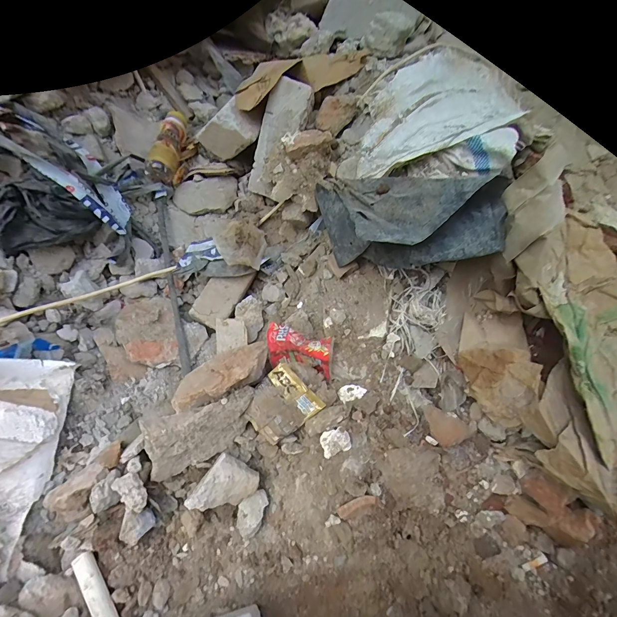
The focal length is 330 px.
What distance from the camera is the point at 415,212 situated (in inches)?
16.61

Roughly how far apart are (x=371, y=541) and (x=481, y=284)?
402mm

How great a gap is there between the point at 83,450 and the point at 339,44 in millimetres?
865

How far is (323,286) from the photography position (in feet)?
1.905

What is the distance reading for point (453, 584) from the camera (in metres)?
0.435

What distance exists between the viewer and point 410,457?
45.5cm

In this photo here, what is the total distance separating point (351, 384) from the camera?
496mm

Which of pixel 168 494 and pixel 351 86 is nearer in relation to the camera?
pixel 168 494

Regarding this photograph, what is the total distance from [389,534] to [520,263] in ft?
1.335

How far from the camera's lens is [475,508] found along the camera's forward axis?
1.567 feet

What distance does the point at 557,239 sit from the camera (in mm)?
441

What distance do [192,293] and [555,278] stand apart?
1.926 feet

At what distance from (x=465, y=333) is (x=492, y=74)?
1.624ft

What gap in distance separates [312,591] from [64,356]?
50.4 centimetres

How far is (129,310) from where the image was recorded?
1.905ft

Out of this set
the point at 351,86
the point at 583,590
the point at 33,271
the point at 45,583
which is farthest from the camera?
the point at 351,86

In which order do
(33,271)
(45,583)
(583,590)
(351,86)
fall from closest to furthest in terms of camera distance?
(45,583) → (583,590) → (33,271) → (351,86)

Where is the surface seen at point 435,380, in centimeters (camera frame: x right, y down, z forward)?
(19.0, 10.7, 50.1)

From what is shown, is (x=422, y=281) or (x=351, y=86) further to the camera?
(x=351, y=86)

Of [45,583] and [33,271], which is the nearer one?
[45,583]

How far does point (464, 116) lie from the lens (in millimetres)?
513

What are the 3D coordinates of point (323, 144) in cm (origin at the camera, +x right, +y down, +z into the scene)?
(2.6, -27.7, 56.3)

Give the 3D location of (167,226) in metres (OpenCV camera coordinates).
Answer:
(-0.278, -0.162, 0.658)
